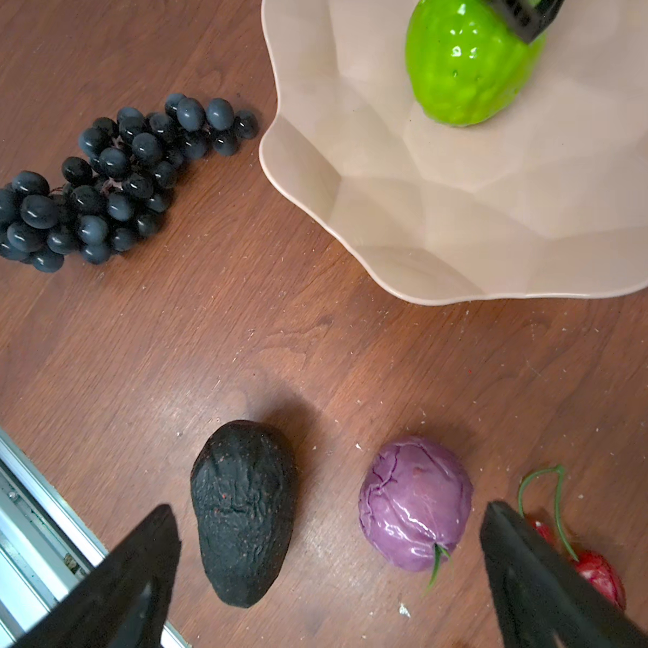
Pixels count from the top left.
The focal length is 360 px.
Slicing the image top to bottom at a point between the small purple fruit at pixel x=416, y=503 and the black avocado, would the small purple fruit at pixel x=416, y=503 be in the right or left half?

Right

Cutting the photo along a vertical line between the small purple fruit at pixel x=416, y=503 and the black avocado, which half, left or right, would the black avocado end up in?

Left

